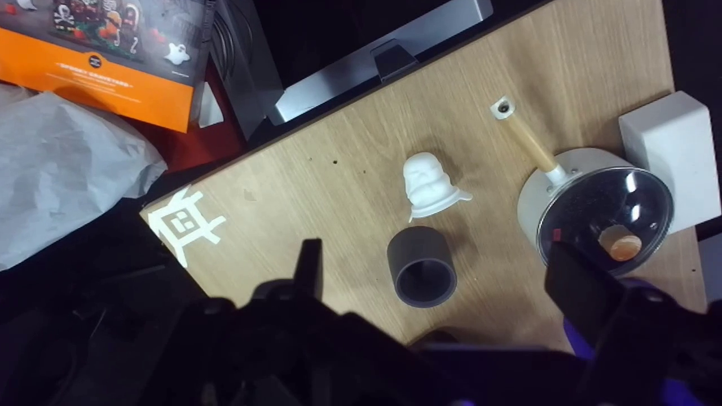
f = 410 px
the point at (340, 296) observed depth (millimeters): 689
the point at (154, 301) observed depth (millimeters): 1573
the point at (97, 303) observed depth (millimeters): 1428
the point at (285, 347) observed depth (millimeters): 112
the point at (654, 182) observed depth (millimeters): 507
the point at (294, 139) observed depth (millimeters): 570
